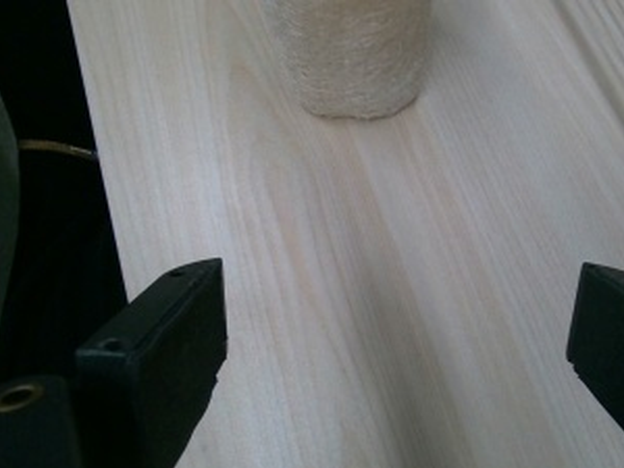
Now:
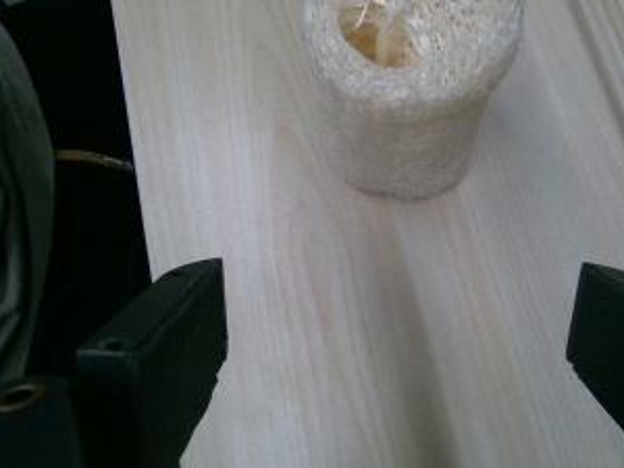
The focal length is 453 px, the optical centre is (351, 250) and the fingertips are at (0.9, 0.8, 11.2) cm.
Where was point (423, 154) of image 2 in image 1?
[372, 54]
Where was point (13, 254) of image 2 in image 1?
out of view
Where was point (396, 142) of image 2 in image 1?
[342, 36]
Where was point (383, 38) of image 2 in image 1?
out of view
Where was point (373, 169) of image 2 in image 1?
[326, 82]
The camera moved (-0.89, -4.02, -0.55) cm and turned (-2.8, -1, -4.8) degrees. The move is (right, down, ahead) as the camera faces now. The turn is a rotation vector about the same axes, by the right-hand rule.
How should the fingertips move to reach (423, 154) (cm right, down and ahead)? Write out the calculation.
Match in image 1: (372, 54)
Lens distortion: small
Corrected for the turn = (372, 54) rotated by (2.8, 1, 4.8) degrees = (398, 30)
Shift in y = 30 - 154 = -124 px
Pixels from centre = 30 - 250 = -220 px
Depth = (focal length * move down - pixels from centre * move ahead) / shift = (453 * (-4.02) - (-220) * (-0.55)) / (-124) = (-1821.06 - 121) / (-124) = -1942.06 / (-124) = 15.7 cm
Right of the camera = (x - centre x) * depth / focal length = (423 - 351) * 15.7 / 453 = 2.5 cm
Down from the camera = (y - centre y) * depth / focal length = (154 - 250) * 15.7 / 453 = -3.3 cm
Offset = (right, down, depth) - fingertips = (2.5, -3.3, 15.7) - (0.9, 0.8, 11.2) = (1.6, -4.1, 4.5) cm
Between the fingers? no
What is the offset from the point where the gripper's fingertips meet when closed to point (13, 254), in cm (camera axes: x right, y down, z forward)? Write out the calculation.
Match in image 1: out of view, so can't triangulate
Estimated depth: about 27.0 cm
Right of the camera: about -20.4 cm
Down from the camera: about 0.2 cm
Offset = (right, down, depth) - fingertips = (-20.4, 0.2, 27.0) - (0.9, 0.8, 11.2) = (-21.3, -0.6, 15.8) cm
Between the fingers? no
